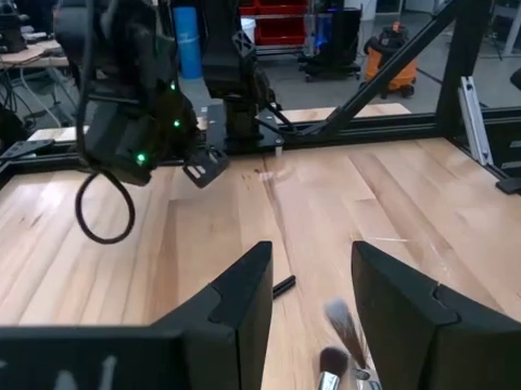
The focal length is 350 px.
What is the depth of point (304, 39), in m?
3.807
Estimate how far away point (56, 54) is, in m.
1.560
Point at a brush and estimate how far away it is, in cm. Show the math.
Pixel: (333, 356)
Edges: (319, 367), (345, 369)
Apparent size = √((345 - 319)² + (369 - 367)²) = 26 px
True size ≈ 2.0 cm
Depth = focal length × true size / apparent size = 350 × 2.0 / 26 = 26.9 cm
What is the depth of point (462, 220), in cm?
43.9
